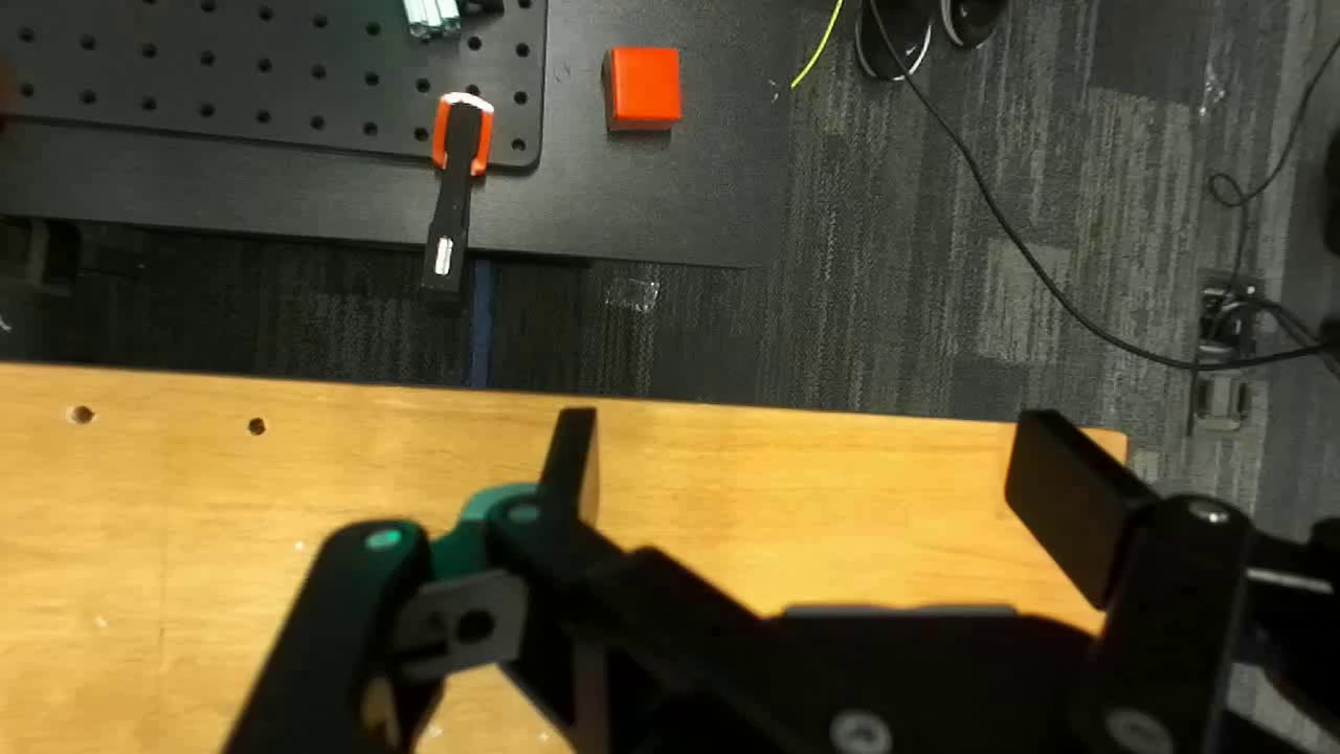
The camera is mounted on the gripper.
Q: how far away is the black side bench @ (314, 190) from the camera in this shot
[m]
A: The black side bench @ (314, 190) is at a depth of 0.410 m.
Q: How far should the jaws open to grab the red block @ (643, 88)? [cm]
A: The red block @ (643, 88) measures 4.3 cm across.
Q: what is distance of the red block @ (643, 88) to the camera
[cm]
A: The z-distance from the camera to the red block @ (643, 88) is 42.7 cm.
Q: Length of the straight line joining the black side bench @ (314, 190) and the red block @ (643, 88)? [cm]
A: Measured in 3D, the distance from the black side bench @ (314, 190) to the red block @ (643, 88) is 18.6 cm.
